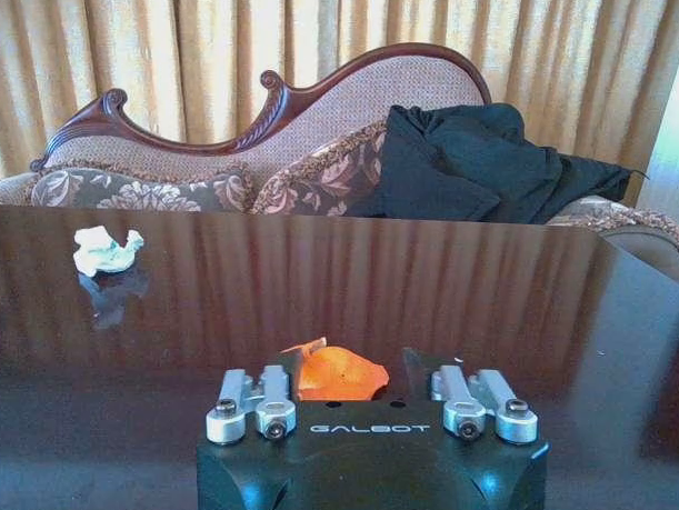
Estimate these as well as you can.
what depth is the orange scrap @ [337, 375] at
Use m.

0.22 m

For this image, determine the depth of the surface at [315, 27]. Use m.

1.90 m

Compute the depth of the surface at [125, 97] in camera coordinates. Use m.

1.57 m

